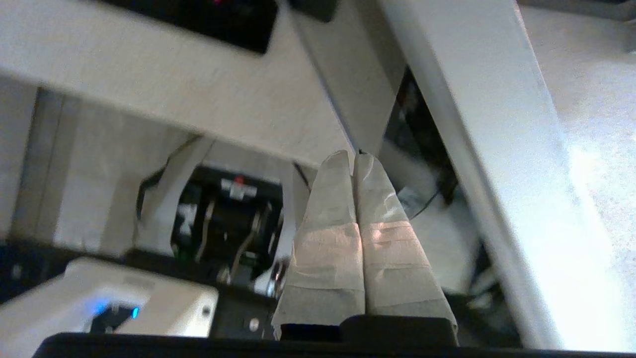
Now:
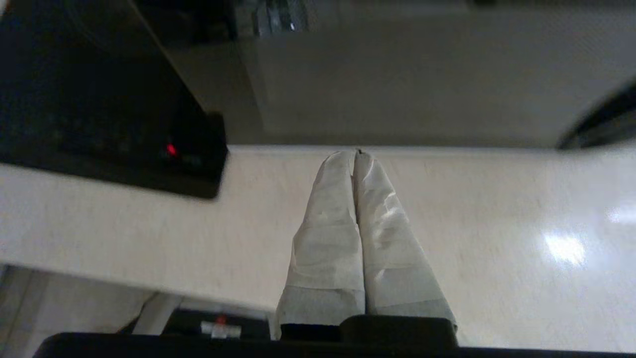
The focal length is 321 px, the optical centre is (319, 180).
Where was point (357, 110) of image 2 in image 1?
out of view
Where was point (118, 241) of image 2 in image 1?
[171, 85]
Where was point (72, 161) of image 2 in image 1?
out of view
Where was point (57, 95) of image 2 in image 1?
out of view
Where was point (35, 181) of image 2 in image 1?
[83, 11]
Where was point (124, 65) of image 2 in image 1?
out of view
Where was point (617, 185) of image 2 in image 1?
out of view
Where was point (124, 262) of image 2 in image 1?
[178, 105]
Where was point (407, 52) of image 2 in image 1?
out of view
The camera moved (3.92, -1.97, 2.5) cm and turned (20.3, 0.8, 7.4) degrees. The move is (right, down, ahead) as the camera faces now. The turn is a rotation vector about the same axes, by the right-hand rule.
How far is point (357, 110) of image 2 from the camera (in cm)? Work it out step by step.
Match in image 1: out of view, so can't triangulate
Depth by eye ≈ 27.6 cm
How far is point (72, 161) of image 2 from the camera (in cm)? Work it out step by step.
Match in image 1: out of view, so can't triangulate
Depth by eye ≈ 34.0 cm
